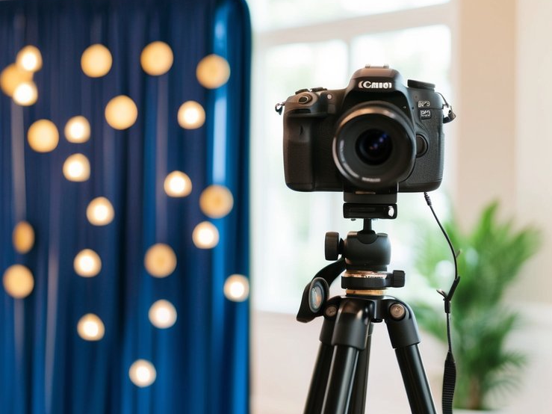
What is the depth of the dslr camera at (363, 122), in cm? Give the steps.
Opposite edges: (275, 108), (451, 110)
Physical span ≈ 29.2 cm
Apparent span = √((451 − 275)² + (110 − 108)²) = 176 px
Focal length ≈ 1050 px
Distance from the camera = focal length × physical span ÷ apparent span = 1050 × 29.2 ÷ 176 = 174.2 cm
